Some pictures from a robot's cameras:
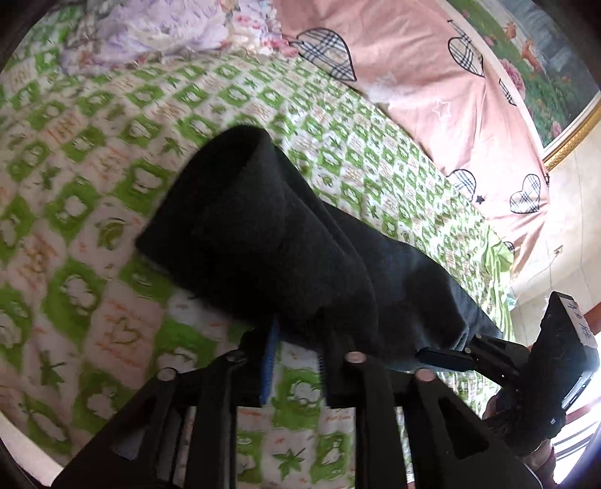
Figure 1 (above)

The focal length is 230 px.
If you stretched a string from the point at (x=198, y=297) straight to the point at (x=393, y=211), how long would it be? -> 31.9 cm
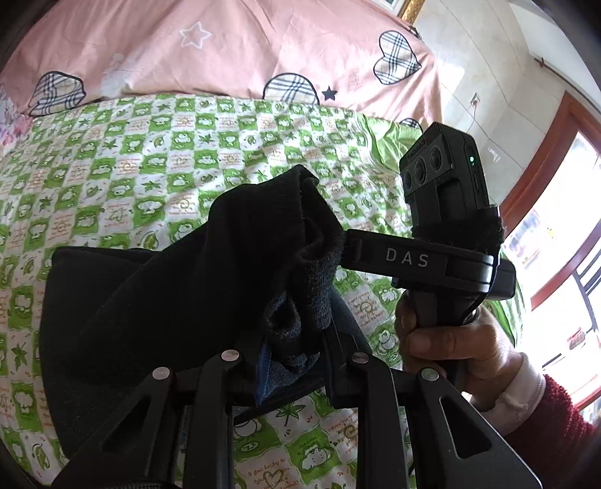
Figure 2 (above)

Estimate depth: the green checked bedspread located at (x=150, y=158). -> 26.3 cm
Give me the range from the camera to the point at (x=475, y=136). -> 106.0 cm
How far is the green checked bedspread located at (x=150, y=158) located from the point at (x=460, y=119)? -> 154.0 cm
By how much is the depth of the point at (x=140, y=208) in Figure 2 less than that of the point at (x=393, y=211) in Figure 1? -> 12.9 cm
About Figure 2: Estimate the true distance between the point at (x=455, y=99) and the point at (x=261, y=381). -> 149.8 cm
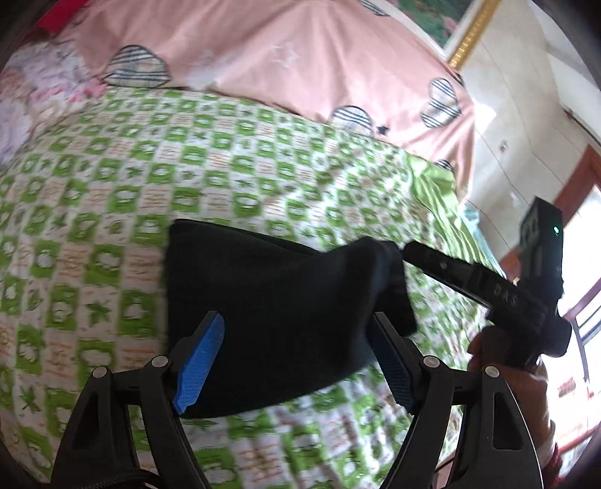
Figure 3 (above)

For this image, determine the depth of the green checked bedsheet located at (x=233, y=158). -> 34.3 cm
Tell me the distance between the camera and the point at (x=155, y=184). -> 24.6 cm
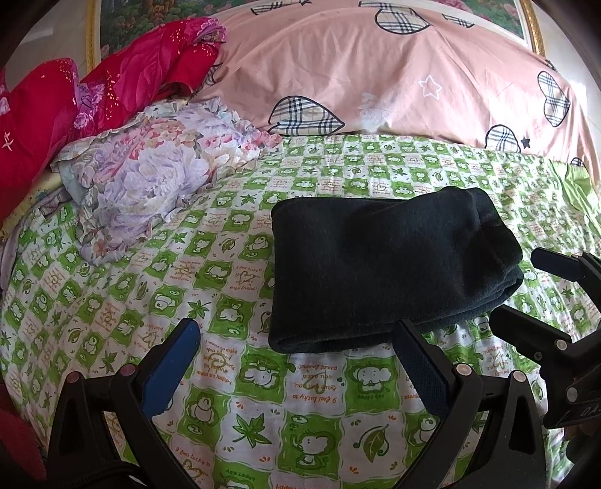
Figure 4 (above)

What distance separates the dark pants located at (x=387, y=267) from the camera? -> 16.7 cm
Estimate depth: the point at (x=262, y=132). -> 50.2 cm
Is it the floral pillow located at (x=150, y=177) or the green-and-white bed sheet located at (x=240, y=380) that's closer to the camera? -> the green-and-white bed sheet
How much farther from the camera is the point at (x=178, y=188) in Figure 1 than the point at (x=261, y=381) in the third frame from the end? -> 6.8 cm
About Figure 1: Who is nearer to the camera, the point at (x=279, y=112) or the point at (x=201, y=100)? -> the point at (x=201, y=100)
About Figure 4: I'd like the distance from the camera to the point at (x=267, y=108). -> 47.1 cm
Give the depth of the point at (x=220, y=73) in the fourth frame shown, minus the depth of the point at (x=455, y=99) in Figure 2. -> -45.5 cm
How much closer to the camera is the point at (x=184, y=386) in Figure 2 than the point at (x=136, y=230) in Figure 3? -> 14.1 cm
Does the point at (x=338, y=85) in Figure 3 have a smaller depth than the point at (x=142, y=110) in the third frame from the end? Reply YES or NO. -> NO
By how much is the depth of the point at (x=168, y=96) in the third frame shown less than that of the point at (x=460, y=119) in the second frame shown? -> 63.5 cm
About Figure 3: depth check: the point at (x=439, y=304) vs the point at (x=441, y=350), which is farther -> the point at (x=439, y=304)
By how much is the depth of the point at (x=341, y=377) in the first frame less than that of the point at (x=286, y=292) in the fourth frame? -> 9.0 cm
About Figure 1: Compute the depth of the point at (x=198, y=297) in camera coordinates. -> 12.9 cm
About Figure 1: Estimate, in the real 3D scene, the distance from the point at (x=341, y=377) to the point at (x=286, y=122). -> 29.9 cm
